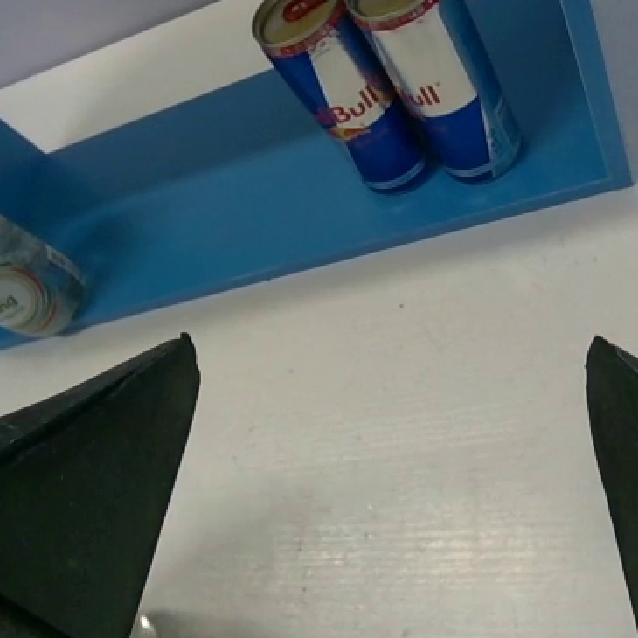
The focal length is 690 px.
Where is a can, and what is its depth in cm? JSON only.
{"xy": [303, 25], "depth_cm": 33.4}
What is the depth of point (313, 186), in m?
0.47
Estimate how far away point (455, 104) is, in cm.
35.5
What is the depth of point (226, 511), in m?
0.39
